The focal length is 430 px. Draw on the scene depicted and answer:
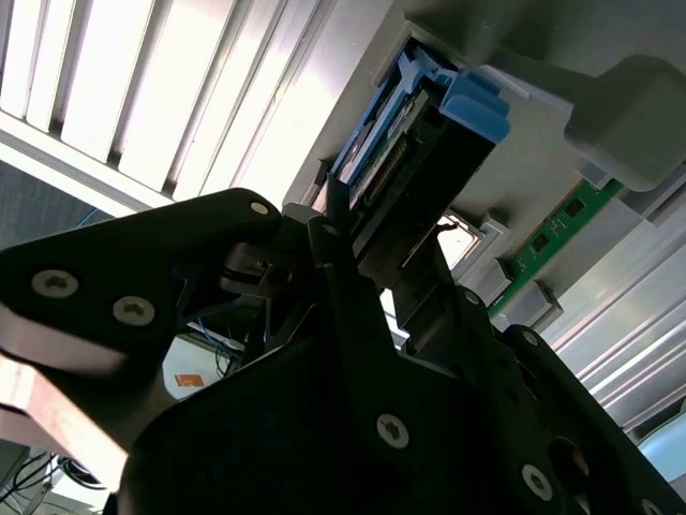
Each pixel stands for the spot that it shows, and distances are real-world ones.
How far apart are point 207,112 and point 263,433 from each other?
24.2 centimetres

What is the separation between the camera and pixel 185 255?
0.09m

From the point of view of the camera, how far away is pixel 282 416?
0.07 m

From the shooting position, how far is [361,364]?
0.07 m

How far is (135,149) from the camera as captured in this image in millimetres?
279

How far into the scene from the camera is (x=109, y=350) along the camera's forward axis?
2.46 inches

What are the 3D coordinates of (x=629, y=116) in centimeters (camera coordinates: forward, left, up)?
(11.2, -7.7, 3.7)

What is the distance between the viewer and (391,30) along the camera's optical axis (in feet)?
0.75

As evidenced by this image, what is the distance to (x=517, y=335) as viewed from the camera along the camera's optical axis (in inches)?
4.65

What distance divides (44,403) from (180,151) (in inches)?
9.43

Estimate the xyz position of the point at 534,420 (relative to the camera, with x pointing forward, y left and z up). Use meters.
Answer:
(0.080, -0.037, -0.031)

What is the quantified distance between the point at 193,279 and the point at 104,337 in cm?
3.4

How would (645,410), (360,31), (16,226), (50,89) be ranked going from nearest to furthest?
(360,31), (50,89), (645,410), (16,226)

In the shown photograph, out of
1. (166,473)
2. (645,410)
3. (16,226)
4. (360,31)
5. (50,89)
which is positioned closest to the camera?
(166,473)

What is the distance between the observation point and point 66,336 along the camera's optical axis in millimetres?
61

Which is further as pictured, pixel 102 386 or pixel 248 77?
pixel 248 77

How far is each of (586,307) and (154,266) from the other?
1.066 feet

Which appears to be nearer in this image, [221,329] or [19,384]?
[19,384]

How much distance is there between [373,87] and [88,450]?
0.23m

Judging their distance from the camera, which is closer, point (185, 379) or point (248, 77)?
point (248, 77)

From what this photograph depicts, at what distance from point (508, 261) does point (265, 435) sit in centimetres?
26.2

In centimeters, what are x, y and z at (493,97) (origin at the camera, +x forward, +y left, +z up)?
(12.3, -4.4, 4.6)

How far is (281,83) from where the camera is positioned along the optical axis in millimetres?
251
